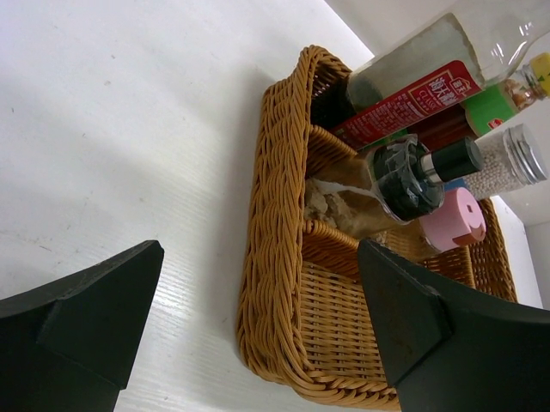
The surface at <185, 14> and the surface at <71, 125>: which is further from the camera?
the surface at <185, 14>
I want to know how far the surface at <92, 94> is from the camera. No need to be exact. Spell it out.
twenty-two centimetres
how much deeper in the frame is the surface at <491, 240> than the surface at <120, 174>
No need to be exact. Spell it out.
twenty-five centimetres
Of the surface at <430, 263> and the surface at <174, 223>, which has the smaller depth?
the surface at <174, 223>
